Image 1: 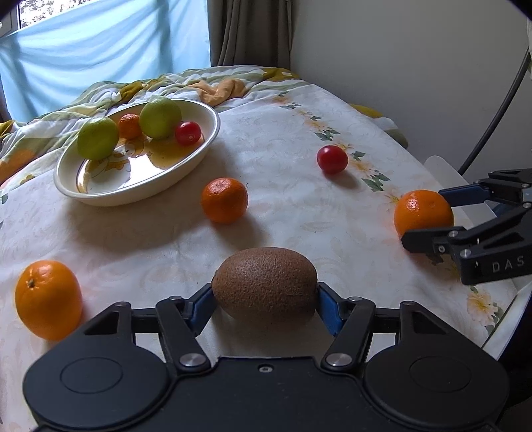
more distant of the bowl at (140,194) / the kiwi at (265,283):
the bowl
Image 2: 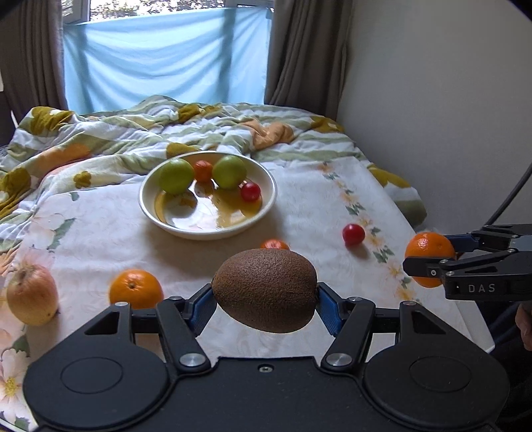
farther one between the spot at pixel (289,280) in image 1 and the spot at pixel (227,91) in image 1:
the spot at pixel (227,91) in image 1
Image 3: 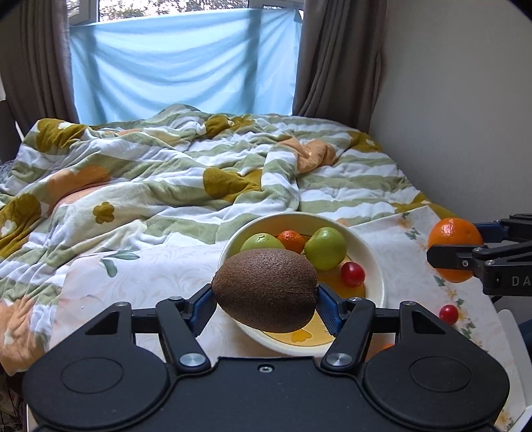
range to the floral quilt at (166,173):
0.685 metres
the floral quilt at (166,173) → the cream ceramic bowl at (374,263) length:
0.624 metres
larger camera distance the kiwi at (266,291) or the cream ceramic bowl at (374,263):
the cream ceramic bowl
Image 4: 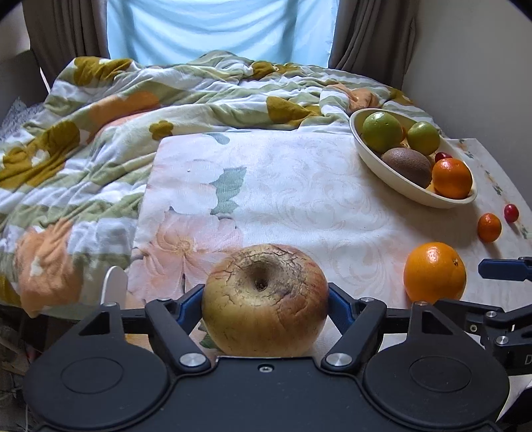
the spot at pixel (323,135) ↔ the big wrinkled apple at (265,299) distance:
0.261 metres
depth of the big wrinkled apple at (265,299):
0.108 metres
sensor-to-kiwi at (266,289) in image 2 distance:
0.117 metres
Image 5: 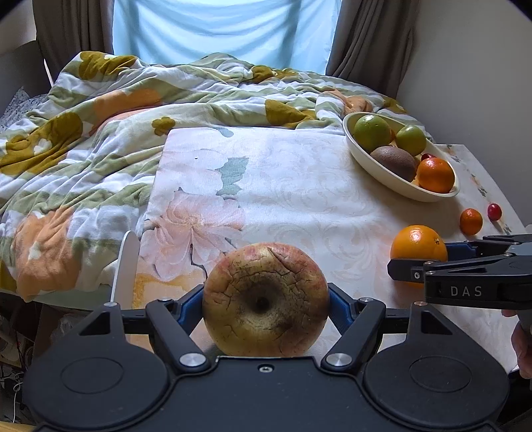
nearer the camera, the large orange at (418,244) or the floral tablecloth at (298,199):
the large orange
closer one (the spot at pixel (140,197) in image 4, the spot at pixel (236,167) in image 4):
the spot at pixel (236,167) in image 4
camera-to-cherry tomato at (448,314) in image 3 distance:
0.249 metres
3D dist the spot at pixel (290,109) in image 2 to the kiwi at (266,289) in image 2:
1.320 metres
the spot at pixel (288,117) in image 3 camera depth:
1.136 metres
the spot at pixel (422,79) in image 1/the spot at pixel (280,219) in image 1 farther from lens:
the spot at pixel (422,79) in image 1
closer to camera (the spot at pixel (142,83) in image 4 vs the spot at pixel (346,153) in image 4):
the spot at pixel (346,153) in image 4
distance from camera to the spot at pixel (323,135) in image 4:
0.303 metres
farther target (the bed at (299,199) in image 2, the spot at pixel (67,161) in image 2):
the spot at pixel (67,161) in image 2
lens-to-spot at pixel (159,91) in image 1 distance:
0.790 metres
